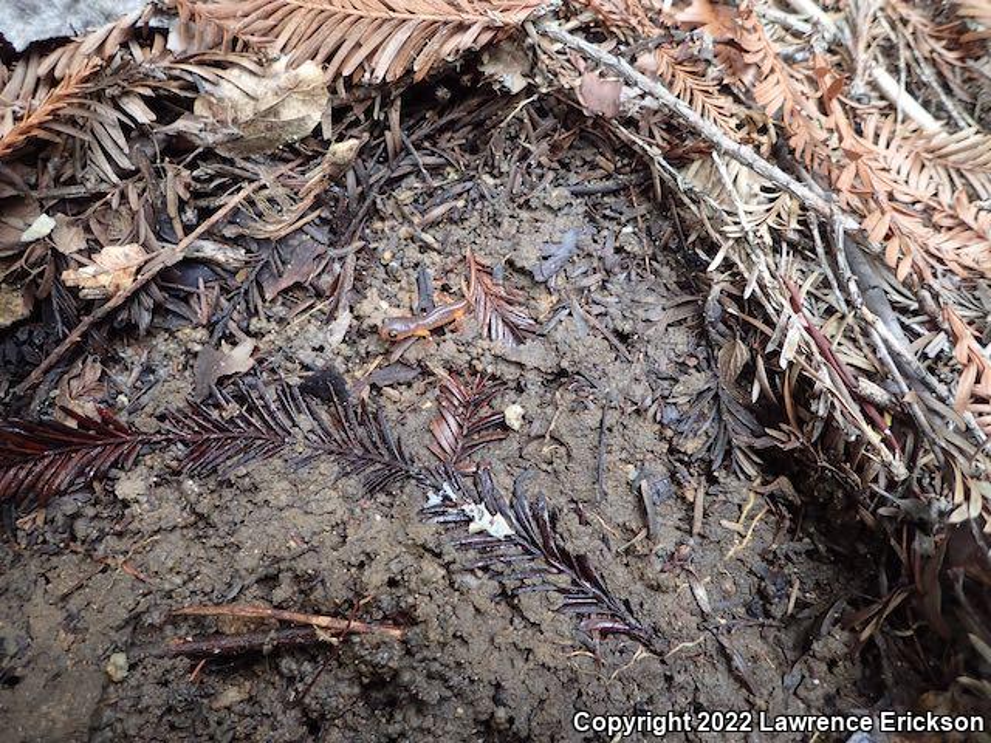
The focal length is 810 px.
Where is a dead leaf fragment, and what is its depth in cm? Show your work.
Location: (265, 106)
Opposite edges: (197, 115), (325, 92)
Span in the image = sqrt((325 - 197)^2 + (115 - 92)^2) = 130 px
Physical span: about 3.5 cm
Distance from the camera = focal length * physical span / span in the image = 810 * 3.5 / 130 = 21.8 cm
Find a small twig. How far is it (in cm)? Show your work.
Location: (703, 127)
Opposite edges: (542, 22), (858, 226)
Span in the image = sqrt((858 - 542)^2 + (226 - 22)^2) = 376 px
Physical span: about 10.4 cm
Distance from the camera = focal length * physical span / span in the image = 810 * 10.4 / 376 = 22.4 cm
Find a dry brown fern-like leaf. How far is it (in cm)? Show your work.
Location: (784, 93)
Opposite edges: (740, 10), (827, 172)
Span in the image = sqrt((827 - 740)^2 + (172 - 10)^2) = 184 px
Physical span: about 5.2 cm
Distance from the camera = focal length * physical span / span in the image = 810 * 5.2 / 184 = 22.9 cm
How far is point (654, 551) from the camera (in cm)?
20.8
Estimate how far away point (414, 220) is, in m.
0.24
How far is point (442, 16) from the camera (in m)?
0.22
